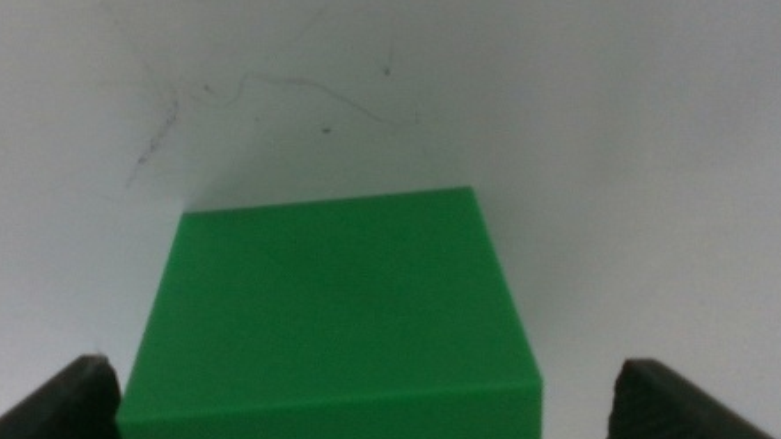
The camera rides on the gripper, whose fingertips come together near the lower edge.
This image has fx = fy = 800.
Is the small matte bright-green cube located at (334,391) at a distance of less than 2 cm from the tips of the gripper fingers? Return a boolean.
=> false
